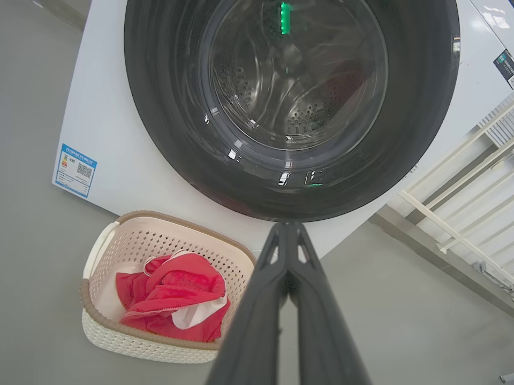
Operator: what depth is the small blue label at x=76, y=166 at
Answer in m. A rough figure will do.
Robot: about 0.49 meters
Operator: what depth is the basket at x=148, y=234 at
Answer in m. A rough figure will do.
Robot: about 0.49 meters
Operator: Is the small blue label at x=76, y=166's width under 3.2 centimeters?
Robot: no
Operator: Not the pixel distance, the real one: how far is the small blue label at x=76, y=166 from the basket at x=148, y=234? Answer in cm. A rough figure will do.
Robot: about 19 centimeters
